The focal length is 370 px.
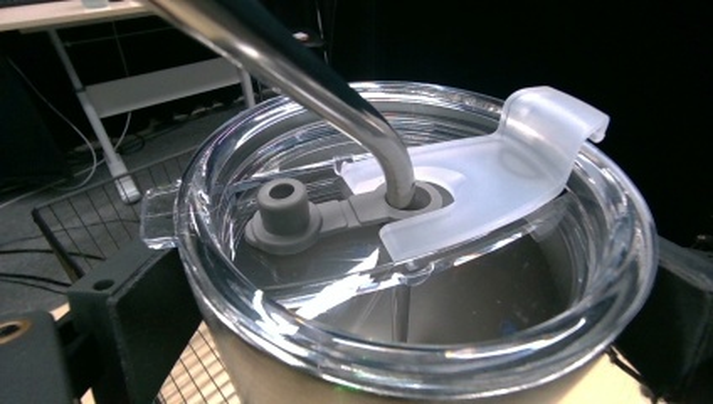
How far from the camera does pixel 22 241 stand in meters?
1.37

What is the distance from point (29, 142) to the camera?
142.7 cm

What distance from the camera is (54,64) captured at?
1537 mm

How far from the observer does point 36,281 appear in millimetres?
1234

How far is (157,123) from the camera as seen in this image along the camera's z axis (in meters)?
2.04

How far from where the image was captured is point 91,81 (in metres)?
1.60

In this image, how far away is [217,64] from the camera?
6.150 ft

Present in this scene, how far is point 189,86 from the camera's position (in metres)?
1.84
